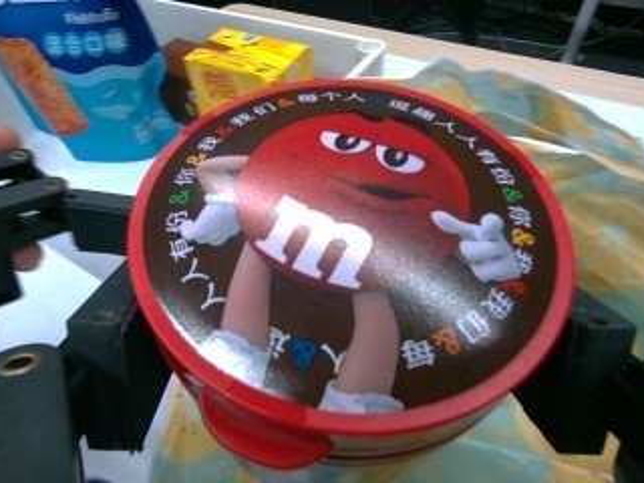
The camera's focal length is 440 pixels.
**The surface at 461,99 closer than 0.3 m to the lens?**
Yes

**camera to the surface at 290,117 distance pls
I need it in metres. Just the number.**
0.086

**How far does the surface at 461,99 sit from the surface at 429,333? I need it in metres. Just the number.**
0.178

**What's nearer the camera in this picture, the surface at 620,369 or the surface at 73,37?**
surface at 620,369

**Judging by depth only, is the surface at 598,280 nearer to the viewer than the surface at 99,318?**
No

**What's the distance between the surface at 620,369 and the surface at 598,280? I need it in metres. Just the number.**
0.152

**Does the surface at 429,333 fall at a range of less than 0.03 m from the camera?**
No

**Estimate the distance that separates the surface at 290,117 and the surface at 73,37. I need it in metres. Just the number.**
0.277

